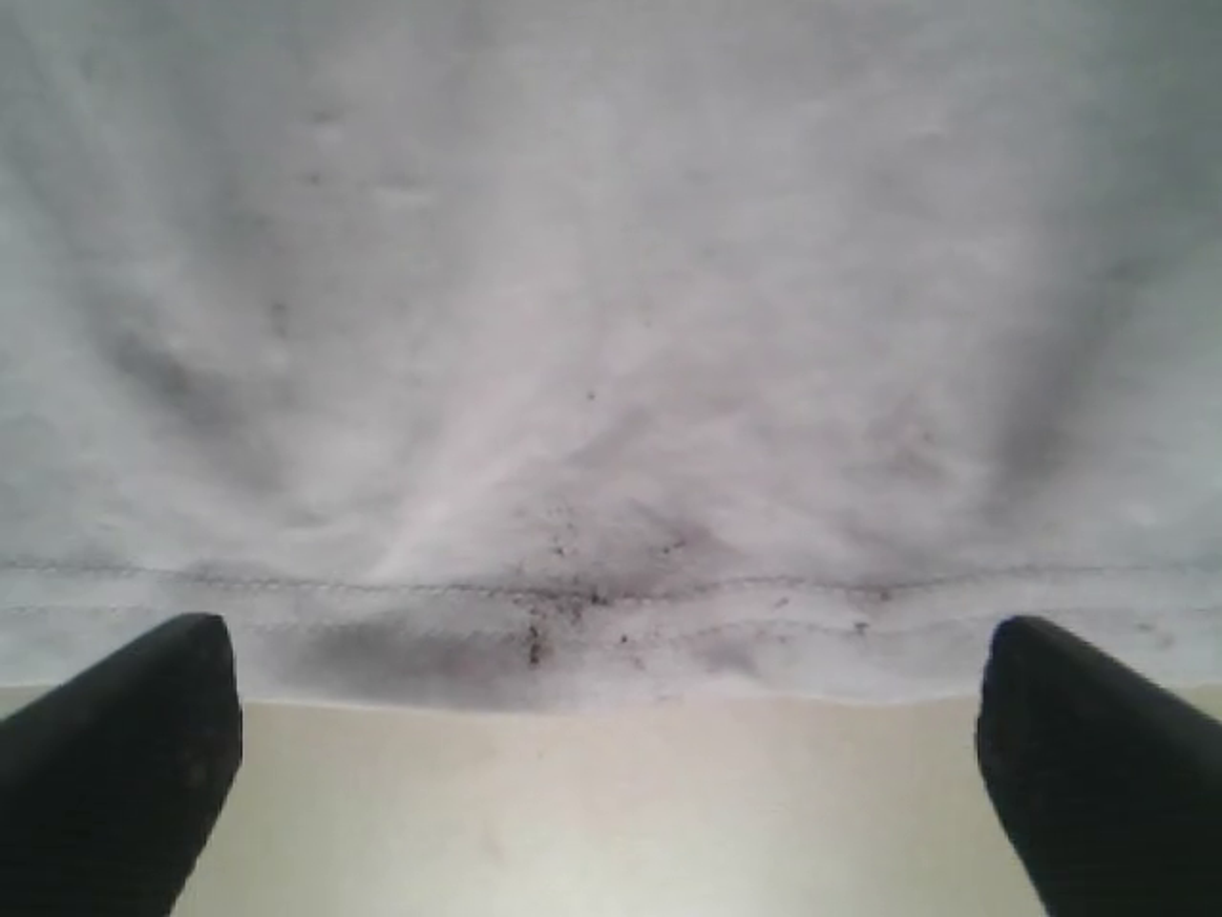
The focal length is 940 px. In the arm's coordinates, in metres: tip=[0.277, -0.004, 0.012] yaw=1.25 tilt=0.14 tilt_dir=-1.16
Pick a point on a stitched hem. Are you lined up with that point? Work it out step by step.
Stitched hem: at (611, 602)
Where the gripper would land: (618, 574)
Offset right in the picture ≈ -0.001 m
Offset up in the picture ≈ -0.004 m
Picture right, in the arm's axes = (cos(yaw), sin(yaw)) = (cos(1.25), sin(1.25)) = (0.315, 0.949)
Picture up, in the arm's axes = (-sin(yaw), cos(yaw)) = (-0.949, 0.315)
Move = offset right × picture right + offset up × picture up = -0.001 × (0.315, 0.949) + (-0.004) × (-0.949, 0.315) = (0.003, -0.002) m
New position = tip + move = (0.277, -0.004) + (0.003, -0.002) = (0.280, -0.006) m
Distance to move = √(0.003² + (-0.002)²) = 0.004 m
Lined up (within 0.02 m)? 0.004 < 0.02, so yes
